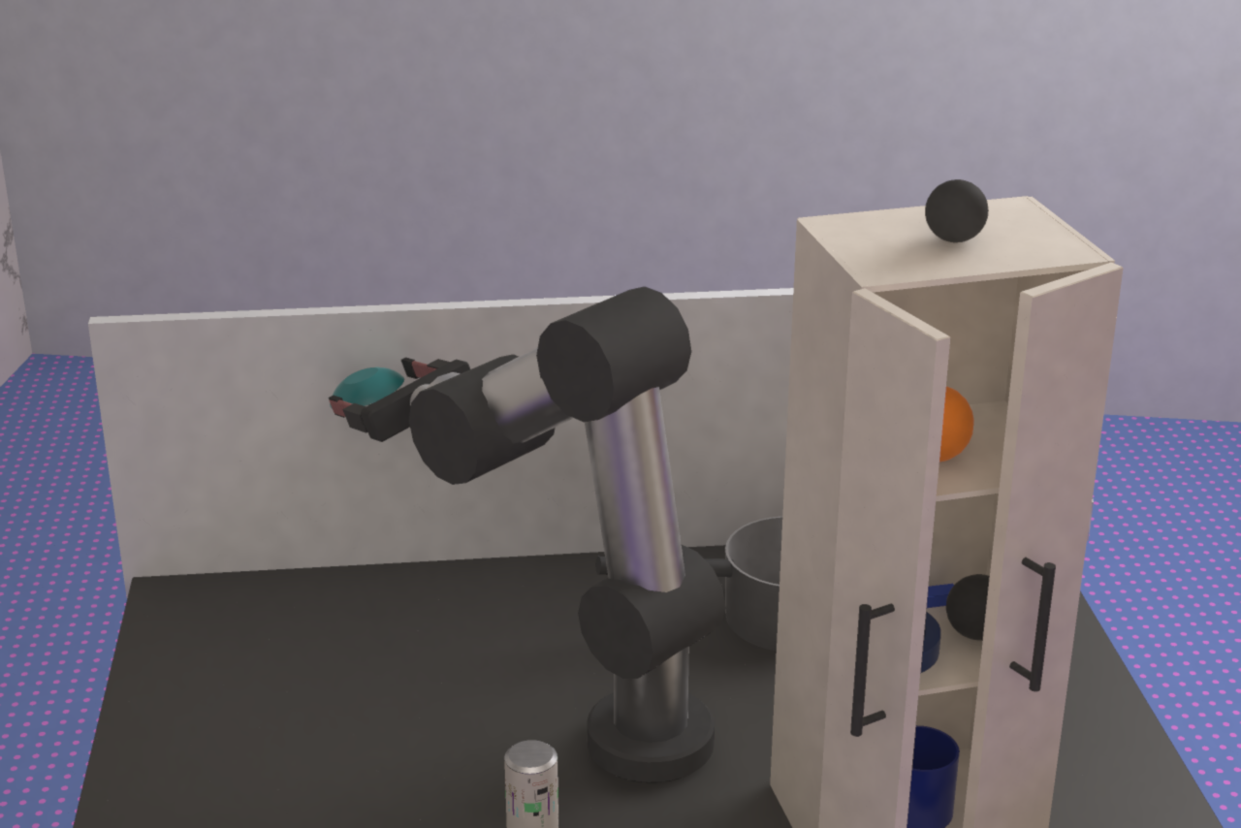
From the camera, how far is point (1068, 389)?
5.455ft

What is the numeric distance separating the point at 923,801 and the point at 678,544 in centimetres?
36.9

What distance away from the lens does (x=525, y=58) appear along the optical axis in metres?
4.395

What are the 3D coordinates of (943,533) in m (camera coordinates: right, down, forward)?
(0.338, 0.125, 1.951)

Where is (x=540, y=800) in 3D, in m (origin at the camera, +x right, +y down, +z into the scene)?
(-0.080, 0.387, 1.871)

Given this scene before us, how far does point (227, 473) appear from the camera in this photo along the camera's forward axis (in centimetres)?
236.9

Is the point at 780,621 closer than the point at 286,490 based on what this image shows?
Yes

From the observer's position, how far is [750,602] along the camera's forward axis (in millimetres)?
2261

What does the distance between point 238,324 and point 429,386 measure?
34.6 cm

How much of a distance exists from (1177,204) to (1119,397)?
51.3 cm

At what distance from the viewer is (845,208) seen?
446.4cm

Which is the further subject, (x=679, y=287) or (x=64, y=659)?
(x=679, y=287)

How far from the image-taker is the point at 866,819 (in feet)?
5.819

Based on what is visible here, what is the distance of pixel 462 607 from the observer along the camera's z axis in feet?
7.741

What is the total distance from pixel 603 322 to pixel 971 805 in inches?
23.61

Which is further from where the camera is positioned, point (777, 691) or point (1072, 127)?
point (1072, 127)

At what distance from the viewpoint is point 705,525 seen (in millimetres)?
2478
